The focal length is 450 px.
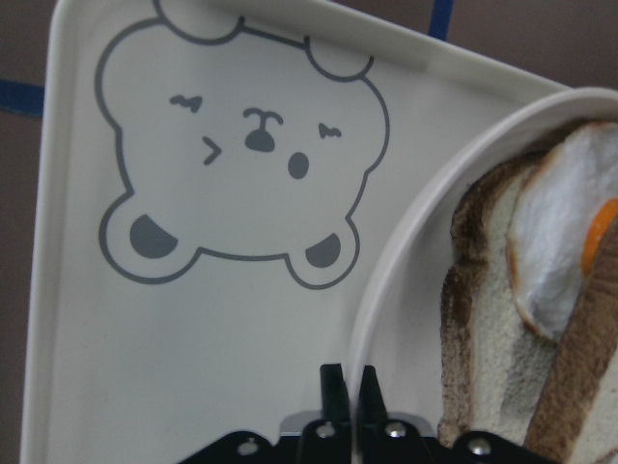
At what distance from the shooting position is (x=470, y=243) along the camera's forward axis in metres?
0.155

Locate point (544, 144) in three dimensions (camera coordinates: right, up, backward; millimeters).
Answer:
(83, 32, -160)

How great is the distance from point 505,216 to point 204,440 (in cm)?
14.8

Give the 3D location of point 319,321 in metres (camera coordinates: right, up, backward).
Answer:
(0.003, -0.039, -0.200)

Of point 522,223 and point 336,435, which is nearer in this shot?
point 336,435

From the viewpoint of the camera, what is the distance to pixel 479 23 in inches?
8.27

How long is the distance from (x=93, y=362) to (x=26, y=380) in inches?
0.82

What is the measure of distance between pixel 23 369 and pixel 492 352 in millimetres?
164

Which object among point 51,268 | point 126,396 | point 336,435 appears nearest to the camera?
point 336,435

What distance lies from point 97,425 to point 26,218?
0.080 meters

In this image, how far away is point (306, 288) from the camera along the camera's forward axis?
195 millimetres

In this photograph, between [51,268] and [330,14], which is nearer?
[51,268]

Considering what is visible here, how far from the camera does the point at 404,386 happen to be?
167mm

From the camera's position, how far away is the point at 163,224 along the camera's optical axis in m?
0.165

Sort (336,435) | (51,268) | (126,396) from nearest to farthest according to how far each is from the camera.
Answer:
(336,435)
(51,268)
(126,396)

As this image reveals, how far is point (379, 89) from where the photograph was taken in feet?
0.630

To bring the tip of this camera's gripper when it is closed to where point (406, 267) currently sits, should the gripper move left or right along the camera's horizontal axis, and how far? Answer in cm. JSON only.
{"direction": "right", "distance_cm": 2.0}

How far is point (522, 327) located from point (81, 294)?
0.155 metres

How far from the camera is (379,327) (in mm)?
157

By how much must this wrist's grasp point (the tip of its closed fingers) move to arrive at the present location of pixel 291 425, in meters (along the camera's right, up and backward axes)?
(-0.022, -0.029, -0.042)

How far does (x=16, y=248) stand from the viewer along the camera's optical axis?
0.485ft

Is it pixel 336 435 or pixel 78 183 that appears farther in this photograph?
pixel 78 183

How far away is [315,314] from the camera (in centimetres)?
19.9

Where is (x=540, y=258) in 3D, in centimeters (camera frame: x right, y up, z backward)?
(7.7, -0.8, -15.2)

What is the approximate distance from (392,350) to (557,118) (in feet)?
0.323

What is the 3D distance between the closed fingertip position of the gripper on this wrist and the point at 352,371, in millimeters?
21

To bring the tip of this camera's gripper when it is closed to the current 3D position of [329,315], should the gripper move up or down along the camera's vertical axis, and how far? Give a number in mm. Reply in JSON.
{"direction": "up", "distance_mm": 21}
